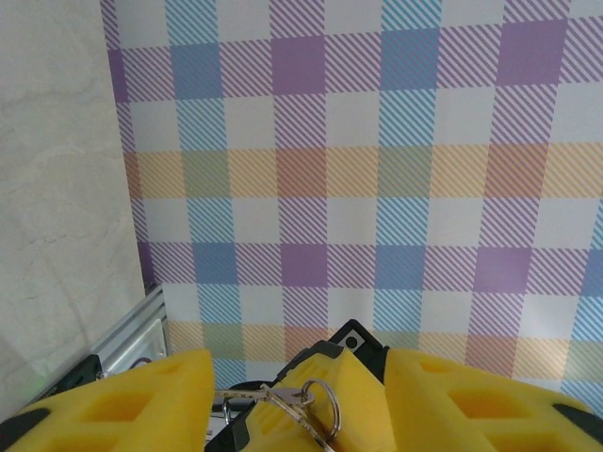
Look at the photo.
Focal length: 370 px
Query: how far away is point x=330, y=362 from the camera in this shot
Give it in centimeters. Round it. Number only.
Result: 13
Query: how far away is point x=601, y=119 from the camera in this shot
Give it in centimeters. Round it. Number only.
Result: 57
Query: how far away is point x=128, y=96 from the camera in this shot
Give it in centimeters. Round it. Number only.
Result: 65
